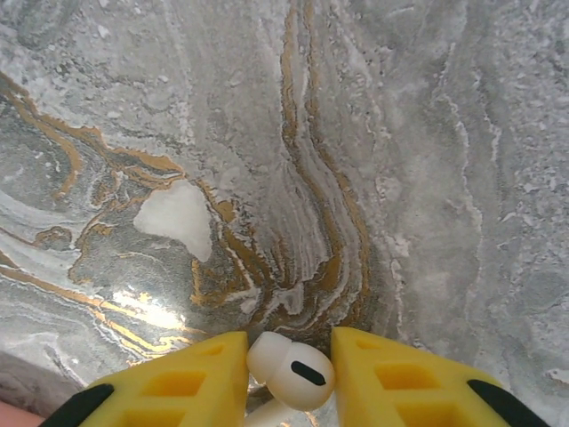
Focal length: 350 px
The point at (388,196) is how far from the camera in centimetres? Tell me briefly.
8.7 centimetres, roughly.

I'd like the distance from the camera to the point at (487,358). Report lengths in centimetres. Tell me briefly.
Close to 9.4 centimetres.

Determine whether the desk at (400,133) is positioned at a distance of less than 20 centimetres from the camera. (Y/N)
Y

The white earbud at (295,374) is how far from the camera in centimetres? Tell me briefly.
That's 8.2 centimetres.

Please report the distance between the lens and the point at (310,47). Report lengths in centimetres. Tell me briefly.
It's 8.1 centimetres away.

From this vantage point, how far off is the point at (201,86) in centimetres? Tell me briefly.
Approximately 8.3 centimetres.

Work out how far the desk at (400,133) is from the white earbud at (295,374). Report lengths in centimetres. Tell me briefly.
About 6.3 centimetres apart.

